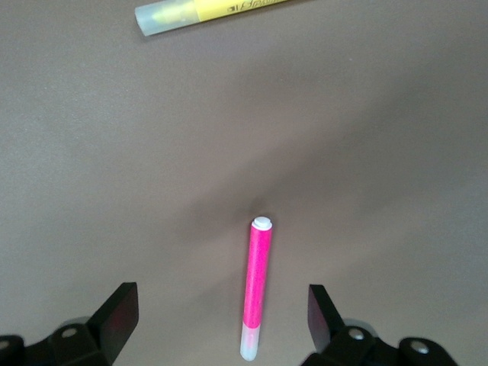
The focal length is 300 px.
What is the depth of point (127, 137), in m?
0.20
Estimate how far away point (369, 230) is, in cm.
24.3
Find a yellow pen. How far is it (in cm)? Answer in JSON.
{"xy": [165, 15], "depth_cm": 17.9}
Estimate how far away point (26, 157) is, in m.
0.20
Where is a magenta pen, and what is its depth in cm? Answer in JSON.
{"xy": [260, 238], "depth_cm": 22.5}
